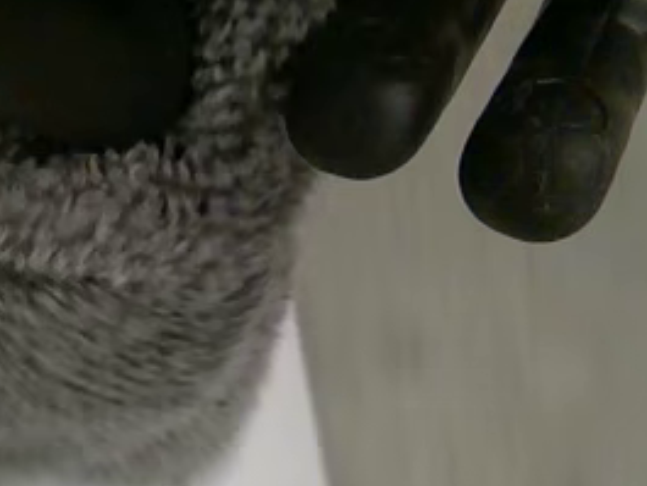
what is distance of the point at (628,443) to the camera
around 0.603 metres
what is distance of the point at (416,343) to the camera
around 0.648 metres
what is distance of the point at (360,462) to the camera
around 0.654 metres
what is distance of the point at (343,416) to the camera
around 0.659 metres
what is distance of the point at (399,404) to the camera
around 0.648 metres
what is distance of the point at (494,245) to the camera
around 0.638 metres
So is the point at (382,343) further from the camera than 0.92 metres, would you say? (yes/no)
no
